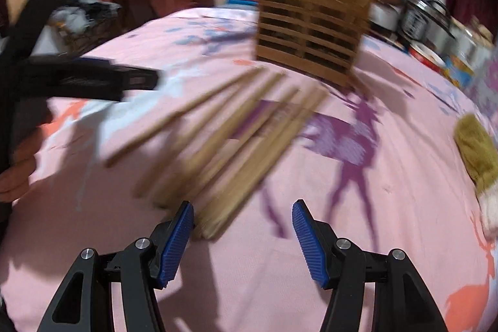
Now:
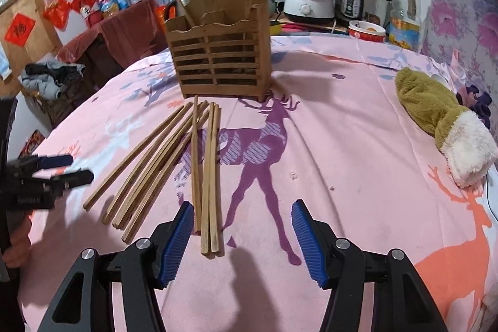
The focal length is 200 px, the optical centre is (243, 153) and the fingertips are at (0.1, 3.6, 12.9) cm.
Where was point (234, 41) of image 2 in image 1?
[339, 20]
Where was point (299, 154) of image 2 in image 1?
[394, 167]
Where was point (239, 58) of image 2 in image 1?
[337, 39]
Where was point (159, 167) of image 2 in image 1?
[231, 133]
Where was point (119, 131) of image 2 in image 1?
[167, 74]
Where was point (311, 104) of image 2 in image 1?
[393, 115]
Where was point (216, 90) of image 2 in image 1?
[299, 64]
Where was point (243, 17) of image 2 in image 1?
[356, 1]
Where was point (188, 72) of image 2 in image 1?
[272, 34]
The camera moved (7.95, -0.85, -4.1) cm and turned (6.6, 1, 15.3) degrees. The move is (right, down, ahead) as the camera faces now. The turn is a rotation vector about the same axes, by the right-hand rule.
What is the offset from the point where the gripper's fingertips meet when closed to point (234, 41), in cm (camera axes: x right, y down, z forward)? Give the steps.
Match in image 1: (339, 20)
Lens distortion: too large to triangulate
Depth: about 22.8 cm
Right of the camera: about -1.1 cm
Down from the camera: about -14.5 cm
Offset = (right, down, depth) - fingertips = (-1.1, -14.5, 22.8) - (0.1, 3.6, 12.9) = (-1.2, -18.1, 9.9) cm
Between the fingers? no
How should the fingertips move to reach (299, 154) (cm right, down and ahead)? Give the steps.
Match in image 1: (394, 167)
Lens distortion: too large to triangulate
Depth: about 19.2 cm
Right of the camera = (x - centre x) * depth / focal length = (299 - 243) * 19.2 / 200 = 5.4 cm
Down from the camera = (y - centre y) * depth / focal length = (154 - 153) * 19.2 / 200 = 0.1 cm
Offset = (right, down, depth) - fingertips = (5.4, 0.1, 19.2) - (0.1, 3.6, 12.9) = (5.3, -3.5, 6.3) cm
Between the fingers? no
